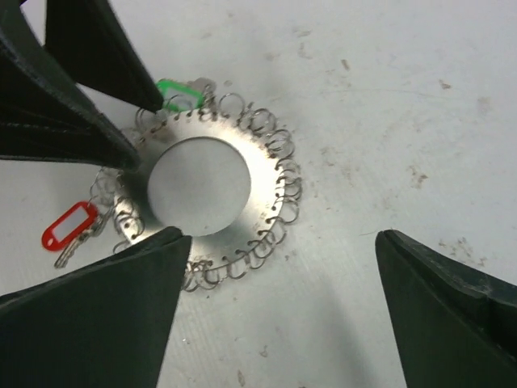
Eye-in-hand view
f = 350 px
Which side of the jaws is the green tag at (182,97) on in the picture, left or right?
left
If the green tag at (182,97) were slid to the red tag at (77,218), which way would it move in the image, down or up?
down
In the direction the gripper is pointing, would moving 10 inches take the fingertips beyond the green tag at (182,97)?
yes
Should the gripper move to the right or to the left in order to line up with the red tag at (77,218)?
left
